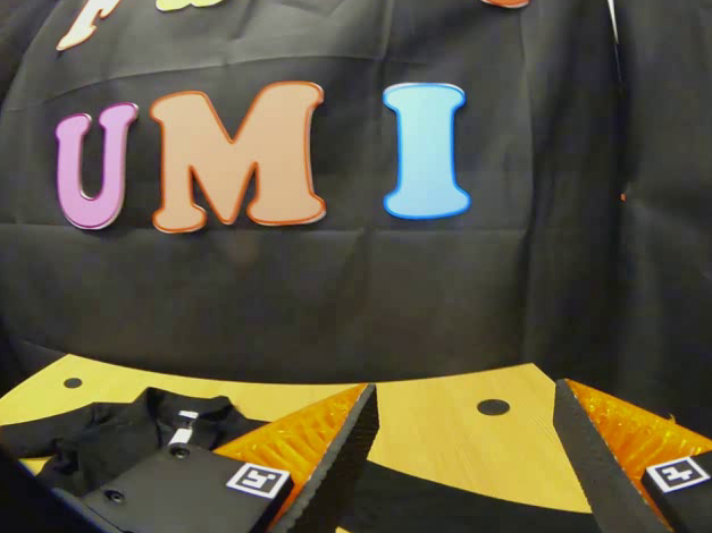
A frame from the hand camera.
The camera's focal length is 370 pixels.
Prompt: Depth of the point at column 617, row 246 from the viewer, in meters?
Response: 0.733 meters

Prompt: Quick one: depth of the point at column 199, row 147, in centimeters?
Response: 66.4 centimeters

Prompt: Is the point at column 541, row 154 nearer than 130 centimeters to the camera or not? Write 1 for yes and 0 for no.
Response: 1

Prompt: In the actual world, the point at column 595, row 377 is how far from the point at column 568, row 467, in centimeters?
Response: 55.1 centimeters

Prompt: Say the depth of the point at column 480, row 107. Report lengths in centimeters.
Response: 66.9 centimeters

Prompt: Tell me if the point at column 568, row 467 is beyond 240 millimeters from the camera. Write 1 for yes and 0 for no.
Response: 1

